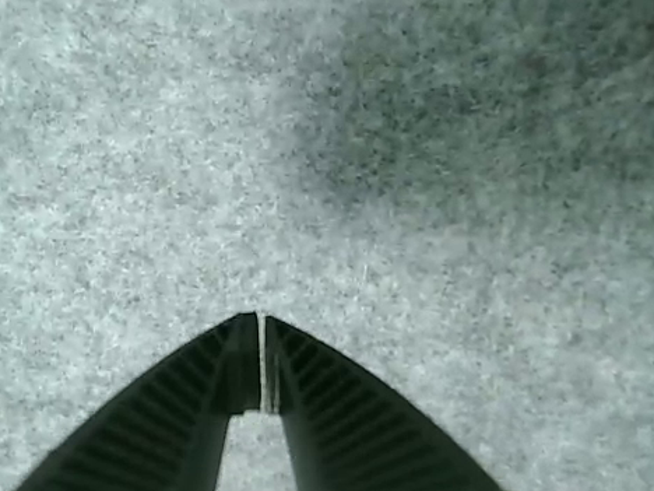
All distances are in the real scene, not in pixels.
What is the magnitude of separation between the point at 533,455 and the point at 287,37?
124mm

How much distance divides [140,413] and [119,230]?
5.3cm

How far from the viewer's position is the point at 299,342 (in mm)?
123

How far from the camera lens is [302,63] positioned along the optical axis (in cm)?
12.5

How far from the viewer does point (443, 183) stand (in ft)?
0.460

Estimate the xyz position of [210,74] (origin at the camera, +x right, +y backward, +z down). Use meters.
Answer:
(-0.023, -0.125, -0.034)

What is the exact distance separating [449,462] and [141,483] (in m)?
0.043

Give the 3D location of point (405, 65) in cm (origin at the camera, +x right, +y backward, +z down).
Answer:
(1.6, -12.7, -3.6)

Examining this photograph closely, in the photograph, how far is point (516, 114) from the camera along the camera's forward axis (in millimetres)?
135

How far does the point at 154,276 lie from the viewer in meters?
0.147

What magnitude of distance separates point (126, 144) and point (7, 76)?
27mm

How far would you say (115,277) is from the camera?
0.146m

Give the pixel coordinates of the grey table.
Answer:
(127, 94)

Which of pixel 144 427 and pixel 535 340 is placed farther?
pixel 535 340

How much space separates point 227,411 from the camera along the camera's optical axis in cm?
11.6

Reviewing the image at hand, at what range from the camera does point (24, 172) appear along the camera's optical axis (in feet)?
0.438

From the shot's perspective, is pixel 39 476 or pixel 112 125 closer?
pixel 39 476
